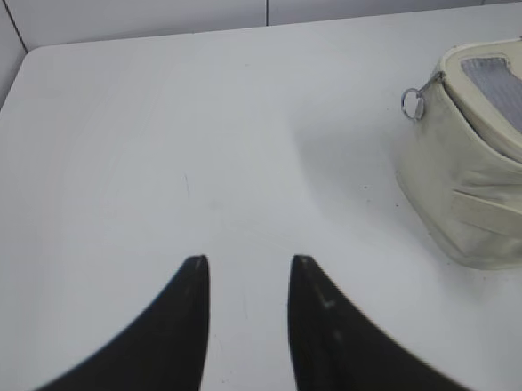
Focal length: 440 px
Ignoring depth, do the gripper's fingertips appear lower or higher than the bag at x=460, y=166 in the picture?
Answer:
lower
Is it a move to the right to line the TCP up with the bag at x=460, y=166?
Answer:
yep
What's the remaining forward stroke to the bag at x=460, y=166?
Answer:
~224 mm
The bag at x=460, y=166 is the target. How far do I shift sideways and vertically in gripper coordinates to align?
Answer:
right: 169 mm, down: 45 mm
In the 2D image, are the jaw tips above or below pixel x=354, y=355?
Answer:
above
